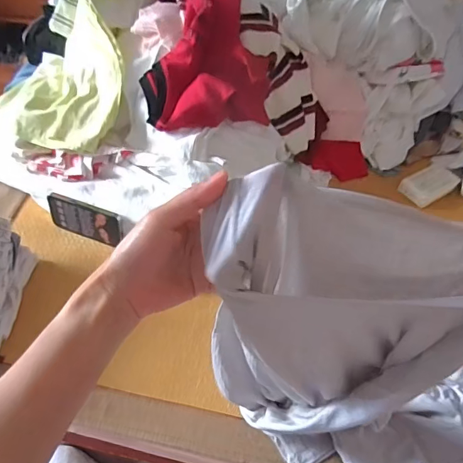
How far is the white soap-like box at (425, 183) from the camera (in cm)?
83.1
